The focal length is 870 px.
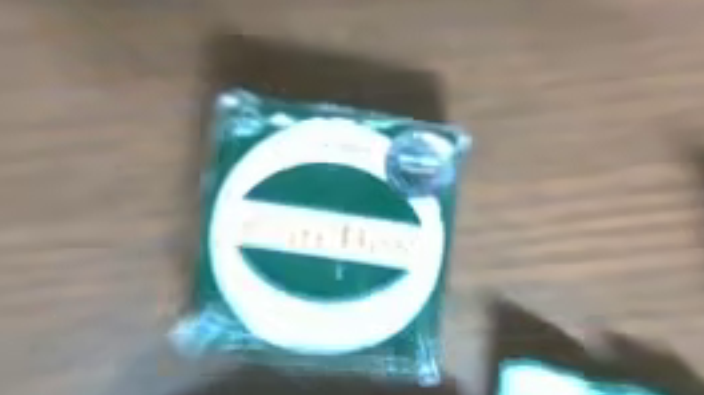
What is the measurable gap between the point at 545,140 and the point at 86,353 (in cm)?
13.7

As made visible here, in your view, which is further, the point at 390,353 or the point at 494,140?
the point at 494,140

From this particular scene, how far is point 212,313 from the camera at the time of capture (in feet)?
0.698

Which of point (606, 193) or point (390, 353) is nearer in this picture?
point (390, 353)

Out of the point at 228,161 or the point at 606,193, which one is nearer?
the point at 228,161

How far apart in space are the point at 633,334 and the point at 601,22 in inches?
3.54

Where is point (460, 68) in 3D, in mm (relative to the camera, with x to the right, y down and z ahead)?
(30, -37, 242)

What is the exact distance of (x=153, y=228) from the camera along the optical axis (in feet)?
0.769

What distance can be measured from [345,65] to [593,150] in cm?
7.5

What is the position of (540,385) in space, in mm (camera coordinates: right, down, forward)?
(49, 49, 228)

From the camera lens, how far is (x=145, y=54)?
233 mm

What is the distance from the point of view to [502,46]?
243 mm

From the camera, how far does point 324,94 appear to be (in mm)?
238

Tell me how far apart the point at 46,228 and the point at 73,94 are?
3.6 cm

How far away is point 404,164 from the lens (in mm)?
216

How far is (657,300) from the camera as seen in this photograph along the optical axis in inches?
9.78

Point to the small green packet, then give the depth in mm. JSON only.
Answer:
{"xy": [324, 236], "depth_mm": 215}

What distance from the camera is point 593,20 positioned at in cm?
24.5
